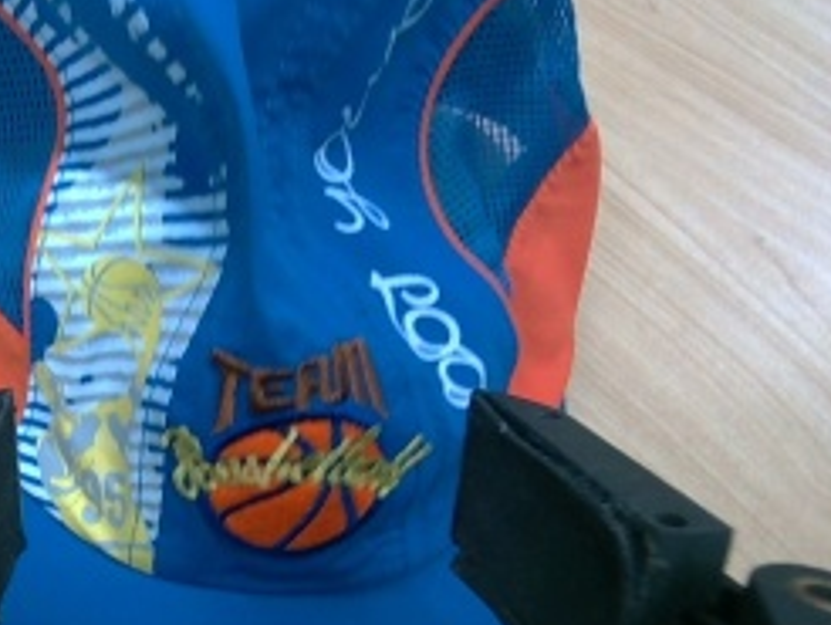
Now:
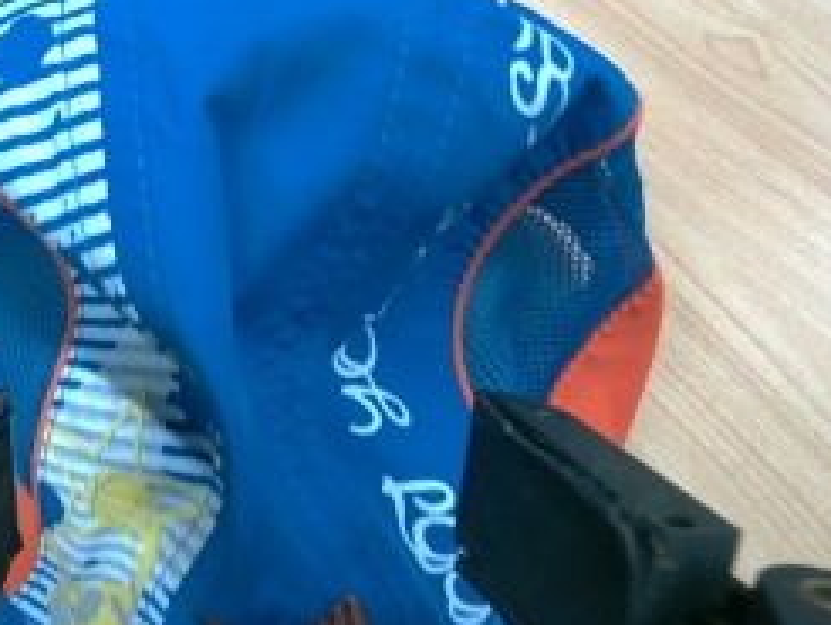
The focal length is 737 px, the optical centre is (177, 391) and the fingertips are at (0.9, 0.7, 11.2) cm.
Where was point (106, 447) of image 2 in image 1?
[103, 232]
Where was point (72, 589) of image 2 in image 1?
[66, 418]
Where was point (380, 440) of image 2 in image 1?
[364, 239]
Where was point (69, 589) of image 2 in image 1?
[62, 419]
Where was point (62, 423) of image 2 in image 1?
[56, 225]
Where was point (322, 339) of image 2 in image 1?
[305, 127]
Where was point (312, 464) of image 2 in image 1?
[305, 241]
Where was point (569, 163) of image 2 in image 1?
out of view
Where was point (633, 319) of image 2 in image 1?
[575, 170]
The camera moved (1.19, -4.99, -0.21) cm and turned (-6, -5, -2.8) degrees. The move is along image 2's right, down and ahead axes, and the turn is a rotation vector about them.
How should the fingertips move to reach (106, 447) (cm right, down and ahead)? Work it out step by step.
Same point in image 1: (103, 232)
Lens distortion: small
With the camera's turn undone = (103, 232) rotated by (6, 5, 2.8) degrees = (176, 148)
Disparity in y = 148 - 447 = -299 px
Pixels from centre = 148 - 391 = -243 px
Depth = (focal length · move down - pixels from centre · move ahead) / disparity = (737 · (-4.99) - (-243) · (-0.21)) / (-299) = (-3677.63 - 51.03) / (-299) = -3728.66 / (-299) = 12.5 cm
Right of the camera = (x - centre x) · depth / focal length = (106 - 177) · 12.5 / 737 = -1.2 cm
Down from the camera = (y - centre y) · depth / focal length = (447 - 391) · 12.5 / 737 = 0.9 cm
From the fingertips = (right, down, depth) - fingertips = (-1.2, 0.9, 12.5) - (0.9, 0.7, 11.2) = (-2.1, 0.2, 1.3) cm
Between the fingers? maybe
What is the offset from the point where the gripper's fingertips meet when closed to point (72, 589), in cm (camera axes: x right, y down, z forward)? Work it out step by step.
Same point in image 1: (66, 418)
Lens distortion: small
With the camera's turn undone = (66, 418) rotated by (6, 5, 2.8) degrees = (132, 337)
Disparity in y = 337 - 589 = -252 px
Pixels from centre = 337 - 391 = -54 px
Depth = (focal length · move down - pixels from centre · move ahead) / disparity = (737 · (-4.99) - (-54) · (-0.21)) / (-252) = (-3677.63 - 11.34) / (-252) = -3688.97 / (-252) = 14.6 cm
Right of the camera = (x - centre x) · depth / focal length = (72 - 177) · 14.6 / 737 = -2.1 cm
Down from the camera = (y - centre y) · depth / focal length = (589 - 391) · 14.6 / 737 = 3.9 cm
From the fingertips = (right, down, depth) - fingertips = (-2.1, 3.9, 14.6) - (0.9, 0.7, 11.2) = (-3.0, 3.2, 3.4) cm
Between the fingers? no
